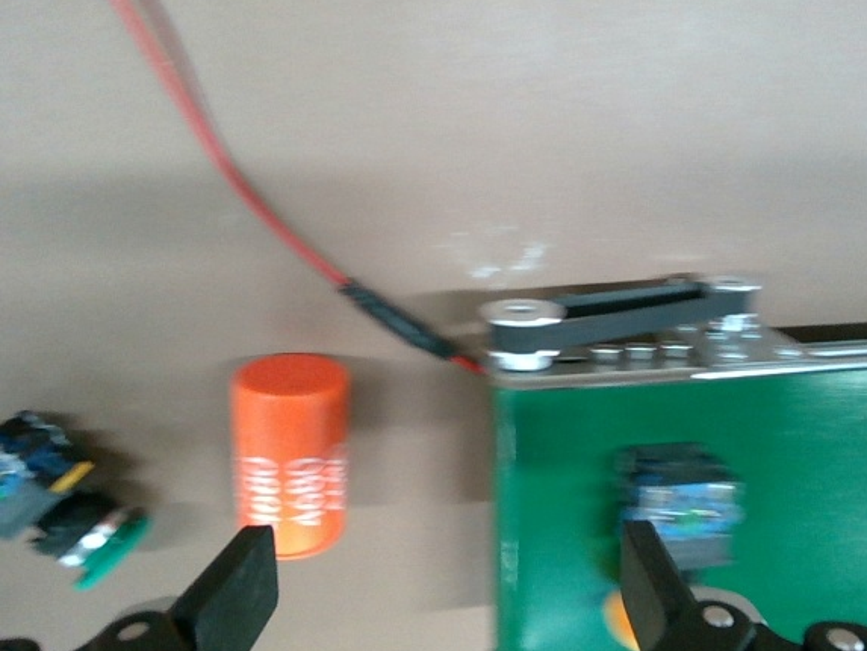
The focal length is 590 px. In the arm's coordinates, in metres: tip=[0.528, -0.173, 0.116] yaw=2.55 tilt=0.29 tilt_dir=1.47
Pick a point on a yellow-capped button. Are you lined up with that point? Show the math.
Yellow-capped button: pixel (678, 495)
Going straight down, the gripper lands at: (429, 356)
Gap right in the picture ~ 0.096 m
Gap up in the picture ~ -0.038 m
Picture right, in the arm's axes = (cos(yaw), sin(yaw)) = (cos(2.55), sin(2.55)) = (-0.830, 0.558)
Picture up, in the arm's axes = (-sin(yaw), cos(yaw)) = (-0.558, -0.830)
Move = gap right * picture right + gap up * picture up = 0.096 * (-0.830, 0.558) + (-0.038) * (-0.558, -0.830) = (-0.058, 0.085) m
New position = tip + move = (0.528, -0.173) + (-0.058, 0.085) = (0.470, -0.088) m
Distance to move = sqrt((-0.058)**2 + 0.085**2) = 0.103 m
Lined up (within 0.02 m)? 0.103 >= 0.02, so no
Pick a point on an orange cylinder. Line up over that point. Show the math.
Orange cylinder: pixel (289, 456)
Going straight down, the gripper lands at: (429, 356)
Gap right in the picture ~ -0.060 m
Gap up in the picture ~ -0.021 m
Picture right, in the arm's axes = (cos(yaw), sin(yaw)) = (cos(2.55), sin(2.55)) = (-0.830, 0.558)
Picture up, in the arm's axes = (-sin(yaw), cos(yaw)) = (-0.558, -0.830)
Move = gap right * picture right + gap up * picture up = -0.060 * (-0.830, 0.558) + (-0.021) * (-0.558, -0.830) = (0.062, -0.016) m
New position = tip + move = (0.528, -0.173) + (0.062, -0.016) = (0.590, -0.189) m
Distance to move = sqrt(0.062**2 + (-0.016)**2) = 0.064 m
Lined up before moving (within 0.02 m)? 0.064 >= 0.02, so no
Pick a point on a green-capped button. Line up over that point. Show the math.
Green-capped button: pixel (68, 510)
Going straight down, the gripper lands at: (429, 356)
Gap right in the picture ~ -0.163 m
Gap up in the picture ~ -0.051 m
Picture right, in the arm's axes = (cos(yaw), sin(yaw)) = (cos(2.55), sin(2.55)) = (-0.830, 0.558)
Picture up, in the arm's axes = (-sin(yaw), cos(yaw)) = (-0.558, -0.830)
Move = gap right * picture right + gap up * picture up = -0.163 * (-0.830, 0.558) + (-0.051) * (-0.558, -0.830) = (0.164, -0.049) m
New position = tip + move = (0.528, -0.173) + (0.164, -0.049) = (0.692, -0.222) m
Distance to move = sqrt(0.164**2 + (-0.049)**2) = 0.171 m
Lined up before moving (within 0.02 m)? 0.171 >= 0.02, so no
